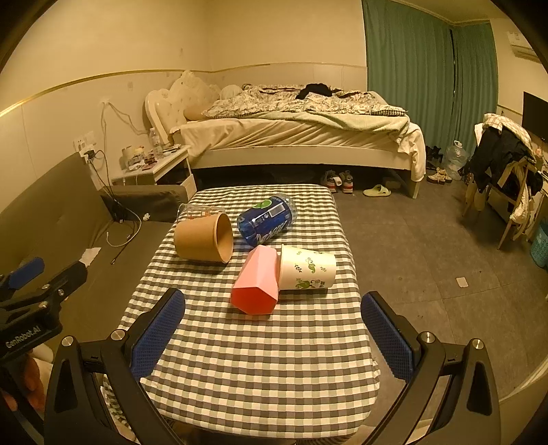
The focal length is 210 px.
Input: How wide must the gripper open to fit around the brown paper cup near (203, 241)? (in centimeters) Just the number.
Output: 7.8
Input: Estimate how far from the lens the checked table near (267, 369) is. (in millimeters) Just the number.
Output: 222
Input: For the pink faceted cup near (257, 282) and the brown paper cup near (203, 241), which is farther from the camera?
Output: brown paper cup
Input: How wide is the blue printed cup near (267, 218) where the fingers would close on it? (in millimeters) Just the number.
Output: 70
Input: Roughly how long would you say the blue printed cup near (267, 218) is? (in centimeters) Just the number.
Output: 12.2
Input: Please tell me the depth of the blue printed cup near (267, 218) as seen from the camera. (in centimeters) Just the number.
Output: 38.6
